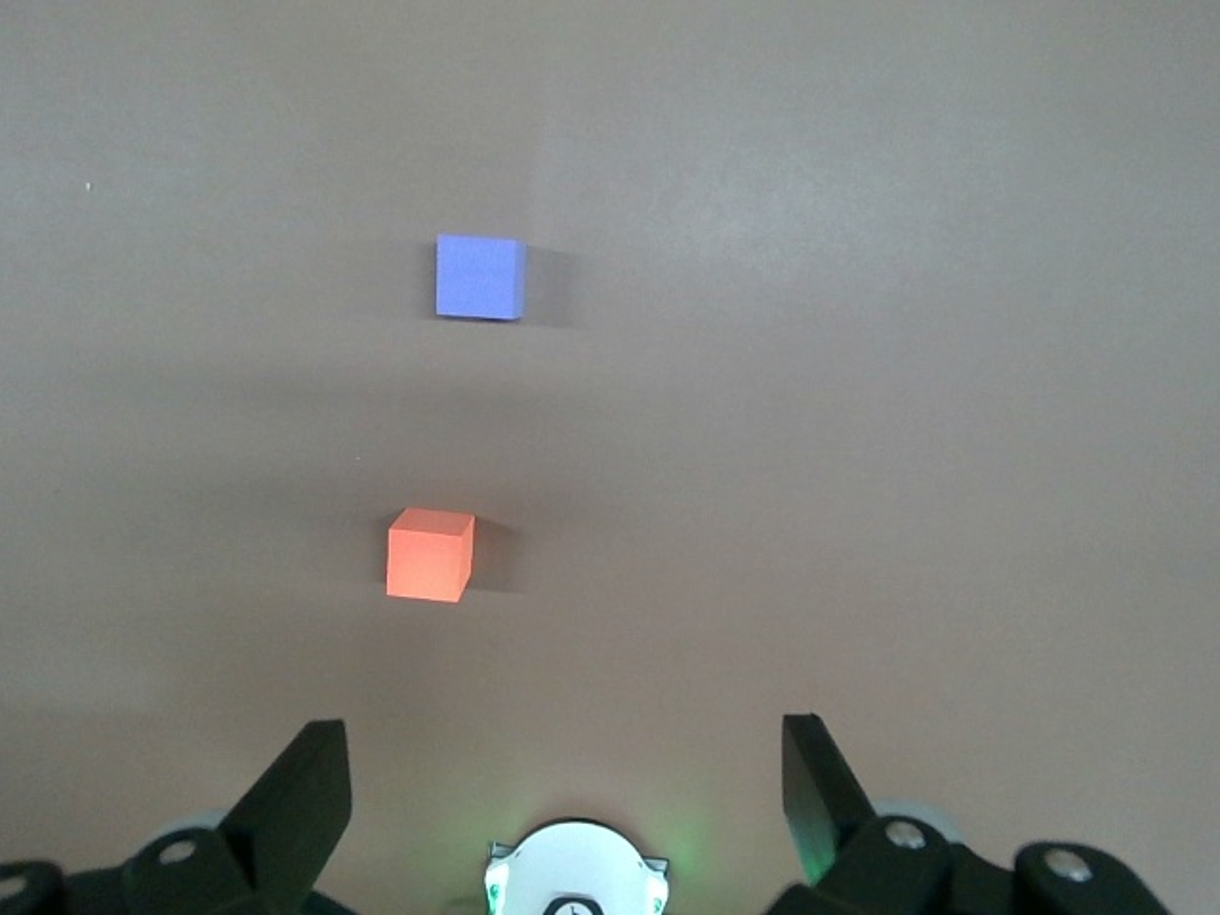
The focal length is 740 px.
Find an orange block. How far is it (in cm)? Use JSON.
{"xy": [429, 542], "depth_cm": 61.6}
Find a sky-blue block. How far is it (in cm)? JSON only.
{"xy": [481, 271], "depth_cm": 56.4}
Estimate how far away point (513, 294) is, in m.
0.57
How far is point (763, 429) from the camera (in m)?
0.65
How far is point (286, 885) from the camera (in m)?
0.12
